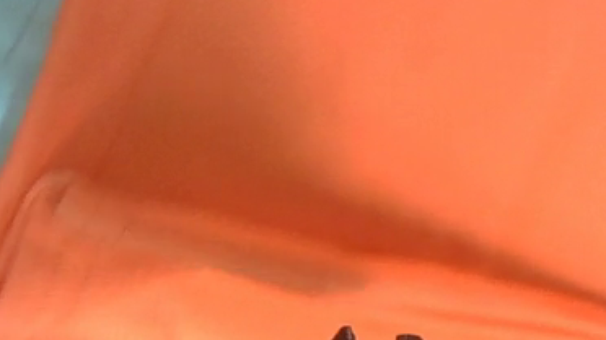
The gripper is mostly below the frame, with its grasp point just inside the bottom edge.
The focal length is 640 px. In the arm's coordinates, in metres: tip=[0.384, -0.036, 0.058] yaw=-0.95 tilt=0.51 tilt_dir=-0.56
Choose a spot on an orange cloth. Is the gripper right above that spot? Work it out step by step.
Orange cloth: pixel (566, 124)
Going straight down, the gripper lands at: (300, 226)
Error right in the picture ≈ 0.092 m
Error up in the picture ≈ 0.012 m
Picture right, in the arm's axes = (cos(yaw), sin(yaw)) = (cos(-0.95), sin(-0.95)) = (0.582, -0.813)
Picture up, in the arm's axes = (-sin(yaw), cos(yaw)) = (0.813, 0.582)
Move = error right × picture right + error up × picture up = 0.092 × (0.582, -0.813) + 0.012 × (0.813, 0.582) = (0.063, -0.068) m
Goal = tip + move = (0.384, -0.036) + (0.063, -0.068) = (0.447, -0.104) m
Distance to move = √(0.063² + (-0.068)²) = 0.093 m
Lined up (within 0.02 m)? 0.093 ≥ 0.02, so no
